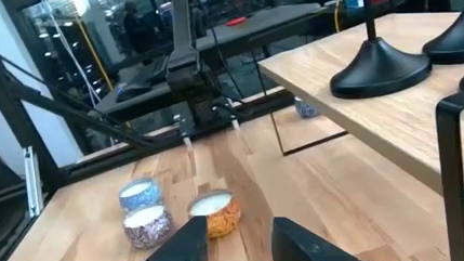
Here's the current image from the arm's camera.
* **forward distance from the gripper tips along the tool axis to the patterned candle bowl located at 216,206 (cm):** 27.2
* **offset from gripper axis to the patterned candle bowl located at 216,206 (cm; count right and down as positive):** -0.7, 12.7
